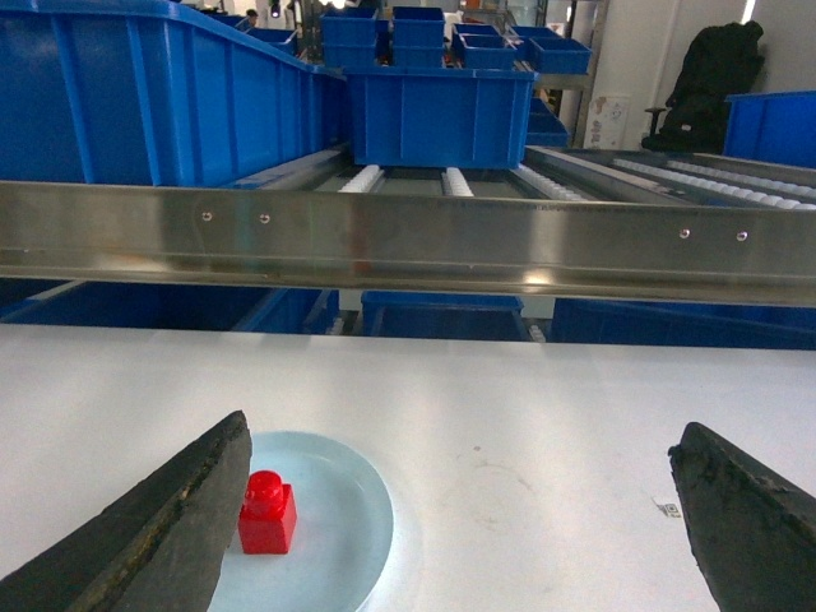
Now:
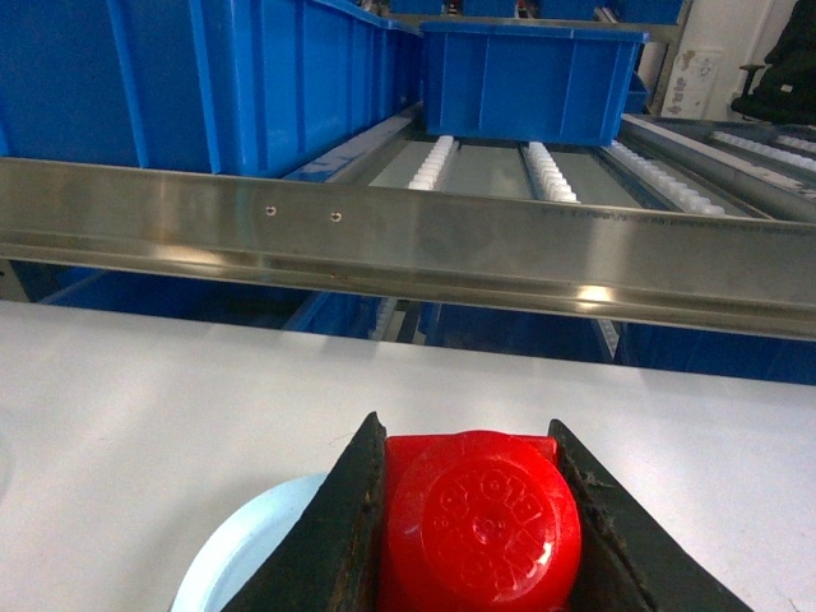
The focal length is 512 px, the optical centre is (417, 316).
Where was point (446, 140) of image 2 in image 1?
[372, 168]
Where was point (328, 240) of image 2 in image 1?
[259, 239]
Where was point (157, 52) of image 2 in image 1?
[102, 84]
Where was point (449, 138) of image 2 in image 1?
[375, 167]
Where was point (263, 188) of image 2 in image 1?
[198, 196]
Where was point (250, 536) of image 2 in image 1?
hidden
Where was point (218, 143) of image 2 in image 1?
[158, 160]
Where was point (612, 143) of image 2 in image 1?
[519, 166]
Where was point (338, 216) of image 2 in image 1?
[266, 218]
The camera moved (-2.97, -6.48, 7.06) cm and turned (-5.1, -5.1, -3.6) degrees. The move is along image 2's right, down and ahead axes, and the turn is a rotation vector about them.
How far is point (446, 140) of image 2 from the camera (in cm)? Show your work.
In image 1: (372, 168)
Lens distortion: small
Without the rotation = (372, 168) rotated by (5.1, 5.1, 3.6) degrees = (428, 117)
Disparity in y = 117 − 140 = -23 px
Pixels from centre = 117 − 316 = -199 px
Depth = (focal length × move down − pixels from centre × move ahead) ÷ disparity = (512 × (-6.48) − (-199) × 7.06) ÷ (-23) = (-3317.76 − (-1404.94)) ÷ (-23) = -1912.82 ÷ (-23) = 83.2 cm
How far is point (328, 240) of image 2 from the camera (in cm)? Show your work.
In image 1: (259, 239)
Lens distortion: small
Without the rotation = (259, 239) rotated by (5.1, 5.1, 3.6) degrees = (312, 186)
Disparity in y = 186 − 240 = -54 px
Pixels from centre = 186 − 316 = -130 px
Depth = (focal length × move down − pixels from centre × move ahead) ÷ disparity = (512 × (-6.48) − (-130) × 7.06) ÷ (-54) = (-3317.76 − (-917.8)) ÷ (-54) = -2399.96 ÷ (-54) = 44.4 cm
